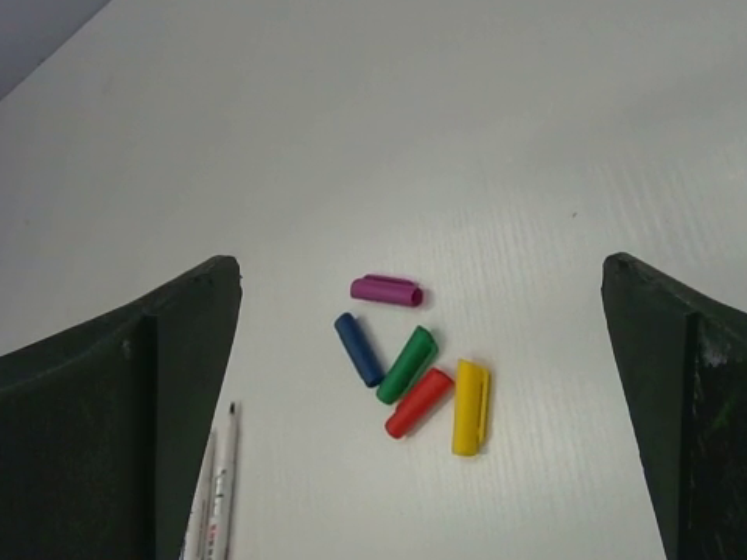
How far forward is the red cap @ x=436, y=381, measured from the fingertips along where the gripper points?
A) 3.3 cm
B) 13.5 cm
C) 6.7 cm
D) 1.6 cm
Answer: A
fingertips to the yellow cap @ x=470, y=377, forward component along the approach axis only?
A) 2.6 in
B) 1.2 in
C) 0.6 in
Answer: B
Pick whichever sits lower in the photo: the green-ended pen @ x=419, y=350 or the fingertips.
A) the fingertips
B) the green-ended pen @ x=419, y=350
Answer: B
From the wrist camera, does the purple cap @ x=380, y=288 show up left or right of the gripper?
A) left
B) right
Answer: A
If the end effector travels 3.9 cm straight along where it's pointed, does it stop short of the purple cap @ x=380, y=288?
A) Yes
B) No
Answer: A
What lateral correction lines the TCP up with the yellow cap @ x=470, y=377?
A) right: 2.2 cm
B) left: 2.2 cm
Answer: A
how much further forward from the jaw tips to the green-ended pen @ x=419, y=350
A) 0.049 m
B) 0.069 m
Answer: A
